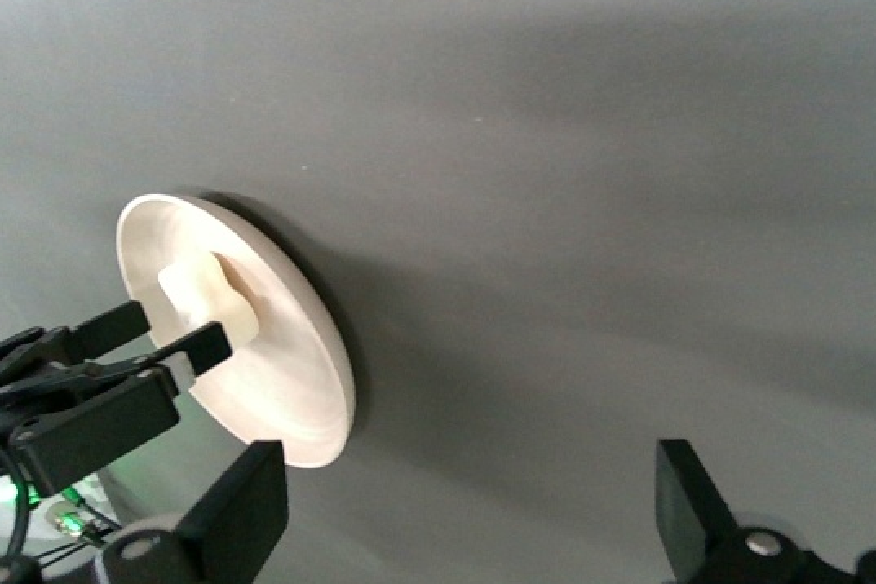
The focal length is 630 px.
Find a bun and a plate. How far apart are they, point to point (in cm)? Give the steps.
Bun: at (198, 297), depth ≈ 37.3 cm
Plate: at (284, 367), depth ≈ 40.8 cm
Gap across the image ≈ 6.3 cm
Depth gap = 40.8 − 37.3 = 3.5 cm
Straight-line distance = √(gap across the image² + depth gap²) = √(6.3² + 3.5²) = 7.2 cm
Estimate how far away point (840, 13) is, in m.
0.166
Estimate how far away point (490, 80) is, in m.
0.231
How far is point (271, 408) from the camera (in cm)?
44.0
